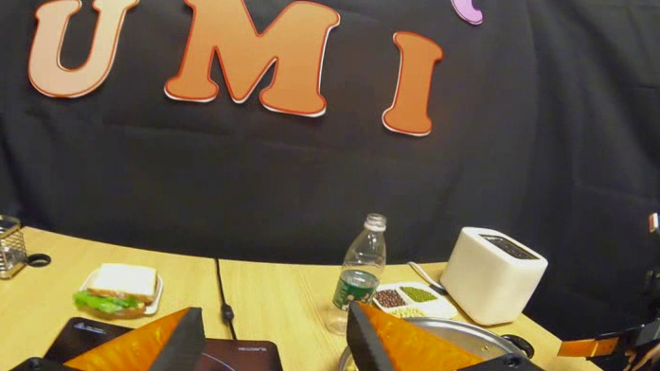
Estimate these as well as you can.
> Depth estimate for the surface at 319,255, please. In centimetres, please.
75.9 cm
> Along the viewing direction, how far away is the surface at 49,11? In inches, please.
15.5 in
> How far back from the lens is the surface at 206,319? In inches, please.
15.8 in
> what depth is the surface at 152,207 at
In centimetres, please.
60.4 cm
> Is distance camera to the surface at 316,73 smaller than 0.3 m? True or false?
false
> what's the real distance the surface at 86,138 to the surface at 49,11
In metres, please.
0.450 m
